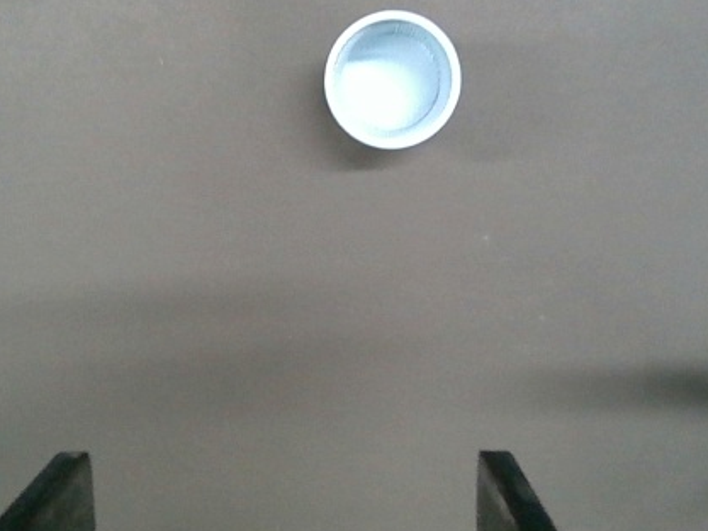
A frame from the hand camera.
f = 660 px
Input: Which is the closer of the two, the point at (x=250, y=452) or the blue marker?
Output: Not in this picture.
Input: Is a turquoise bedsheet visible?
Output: Nope.
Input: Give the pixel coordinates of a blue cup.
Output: (x=393, y=80)
